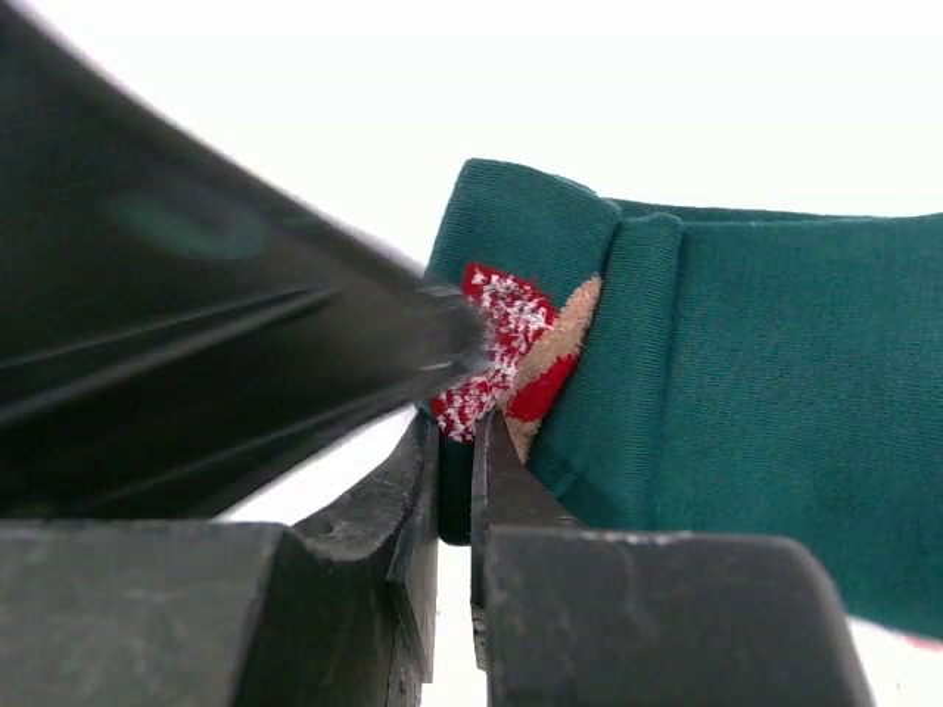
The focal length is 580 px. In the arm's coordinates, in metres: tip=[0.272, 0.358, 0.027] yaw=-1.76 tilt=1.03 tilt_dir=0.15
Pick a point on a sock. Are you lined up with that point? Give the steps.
Sock: at (752, 389)
Going straight down, the gripper lands at: (462, 422)
Error right in the picture ≈ 0.068 m
Error up in the picture ≈ 0.009 m
Picture right, in the arm's axes = (cos(yaw), sin(yaw)) = (cos(-1.76), sin(-1.76)) = (-0.188, -0.982)
Picture up, in the arm's axes = (-sin(yaw), cos(yaw)) = (0.982, -0.188)
Move = error right × picture right + error up × picture up = 0.068 × (-0.188, -0.982) + 0.009 × (0.982, -0.188) = (-0.004, -0.068) m
Goal = tip + move = (0.272, 0.358) + (-0.004, -0.068) = (0.268, 0.290) m
Length of the move = √((-0.004)² + (-0.068)²) = 0.068 m
Lined up (within 0.02 m)? 0.068 ≥ 0.02, so no
